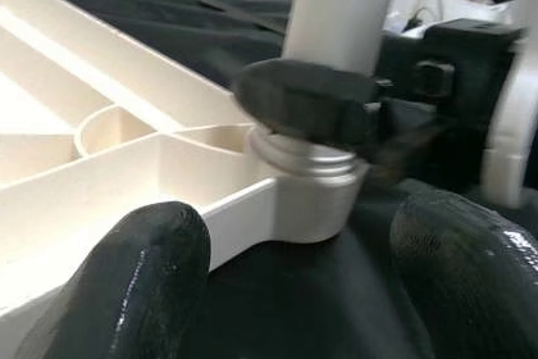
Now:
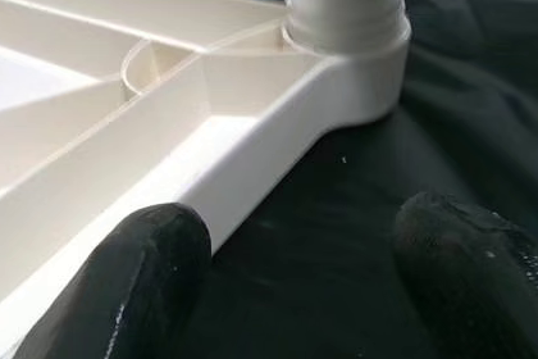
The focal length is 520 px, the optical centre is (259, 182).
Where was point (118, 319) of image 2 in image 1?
on the gripper
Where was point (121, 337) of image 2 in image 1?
on the gripper
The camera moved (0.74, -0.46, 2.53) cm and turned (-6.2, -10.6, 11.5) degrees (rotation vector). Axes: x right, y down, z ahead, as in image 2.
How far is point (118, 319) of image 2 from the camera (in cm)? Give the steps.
In image 1: it moves with the camera, so can't triangulate
Estimated depth ≈ 6.0 cm
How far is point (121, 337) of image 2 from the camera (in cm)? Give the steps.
In image 1: it moves with the camera, so can't triangulate
Estimated depth ≈ 5.9 cm
